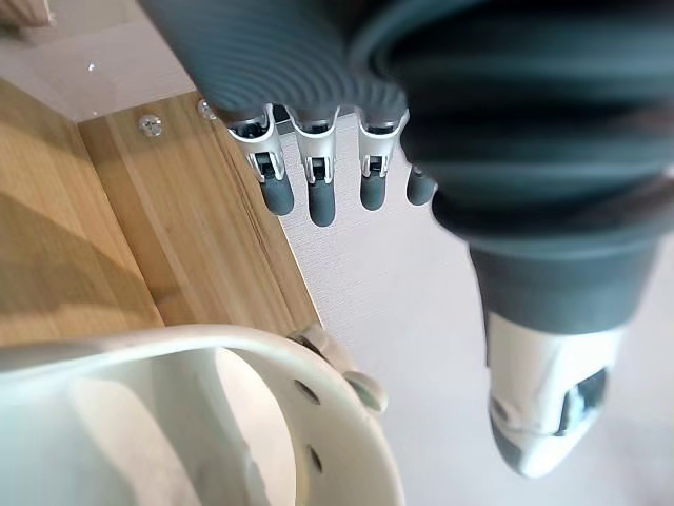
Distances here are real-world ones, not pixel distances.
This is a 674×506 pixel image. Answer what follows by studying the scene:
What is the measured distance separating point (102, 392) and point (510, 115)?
92mm

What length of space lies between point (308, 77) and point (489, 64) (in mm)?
38

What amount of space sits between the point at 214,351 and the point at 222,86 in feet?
0.206

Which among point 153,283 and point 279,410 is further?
point 153,283

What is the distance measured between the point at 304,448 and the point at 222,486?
23 millimetres

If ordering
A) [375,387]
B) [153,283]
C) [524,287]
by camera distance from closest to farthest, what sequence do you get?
[524,287] < [375,387] < [153,283]

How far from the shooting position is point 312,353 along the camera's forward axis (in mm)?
66

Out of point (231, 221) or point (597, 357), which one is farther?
point (231, 221)

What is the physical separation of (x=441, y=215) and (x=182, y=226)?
0.121 metres

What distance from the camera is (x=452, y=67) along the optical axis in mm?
44

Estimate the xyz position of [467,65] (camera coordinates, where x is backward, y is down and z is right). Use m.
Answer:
(-0.043, -0.026, 0.016)

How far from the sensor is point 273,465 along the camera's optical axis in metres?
0.090

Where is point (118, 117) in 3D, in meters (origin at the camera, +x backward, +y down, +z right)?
(-0.137, -0.062, -0.097)

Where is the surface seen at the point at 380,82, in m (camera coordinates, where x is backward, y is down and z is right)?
(-0.065, -0.036, 0.007)

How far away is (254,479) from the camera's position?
0.292 ft

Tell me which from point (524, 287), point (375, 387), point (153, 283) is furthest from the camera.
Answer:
point (153, 283)

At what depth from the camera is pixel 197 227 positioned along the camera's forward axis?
5.63 inches

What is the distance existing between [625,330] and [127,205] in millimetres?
388

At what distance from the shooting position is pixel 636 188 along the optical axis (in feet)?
0.149

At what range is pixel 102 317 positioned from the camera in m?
0.106

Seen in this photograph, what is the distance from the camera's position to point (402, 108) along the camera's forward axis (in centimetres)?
8.0

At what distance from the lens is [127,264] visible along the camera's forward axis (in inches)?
5.13
